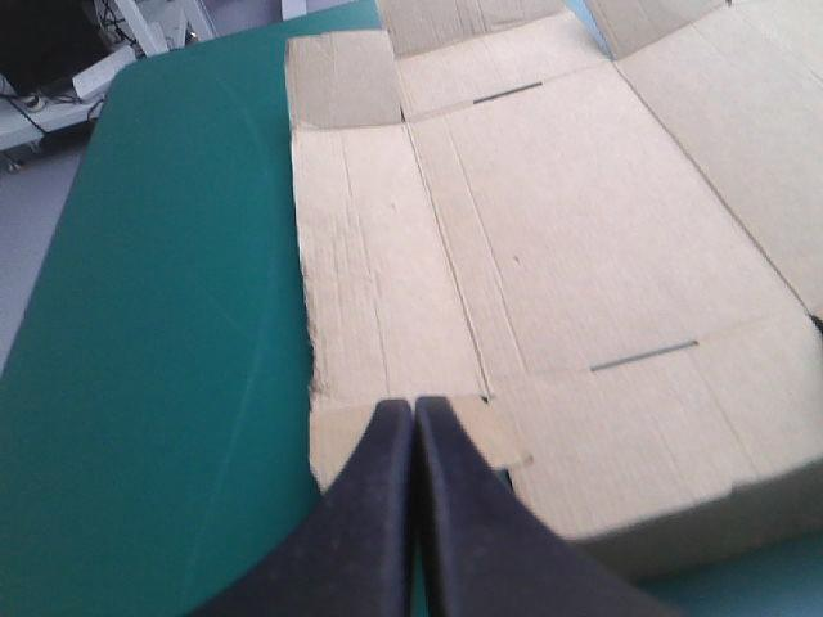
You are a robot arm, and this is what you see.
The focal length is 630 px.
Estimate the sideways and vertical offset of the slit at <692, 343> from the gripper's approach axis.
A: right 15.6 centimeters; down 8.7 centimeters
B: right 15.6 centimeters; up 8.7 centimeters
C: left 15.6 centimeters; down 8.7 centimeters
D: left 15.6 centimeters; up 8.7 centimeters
A
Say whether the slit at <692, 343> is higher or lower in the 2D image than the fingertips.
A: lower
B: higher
B
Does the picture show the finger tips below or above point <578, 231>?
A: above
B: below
B
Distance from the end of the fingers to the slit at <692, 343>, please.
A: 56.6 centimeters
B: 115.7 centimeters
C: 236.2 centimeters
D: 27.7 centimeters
D
